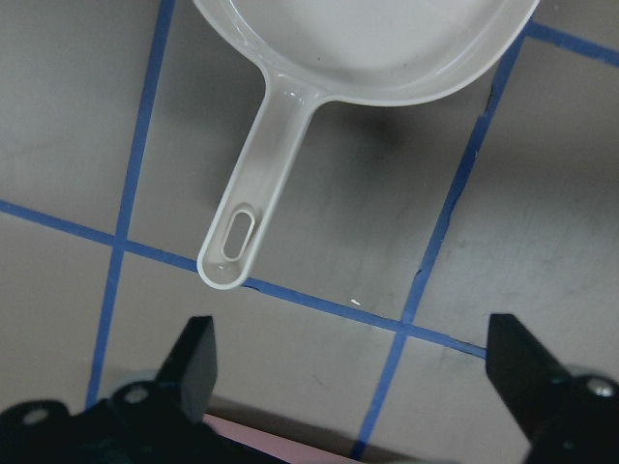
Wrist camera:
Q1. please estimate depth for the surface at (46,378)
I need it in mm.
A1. 377 millimeters.

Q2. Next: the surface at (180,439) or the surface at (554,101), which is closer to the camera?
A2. The surface at (180,439).

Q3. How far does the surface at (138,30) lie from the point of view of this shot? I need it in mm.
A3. 332 millimeters.

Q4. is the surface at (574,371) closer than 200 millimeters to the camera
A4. Nope.

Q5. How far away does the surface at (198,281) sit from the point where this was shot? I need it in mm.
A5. 356 millimeters.

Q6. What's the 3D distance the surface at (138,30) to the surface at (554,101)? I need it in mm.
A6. 310 millimeters.

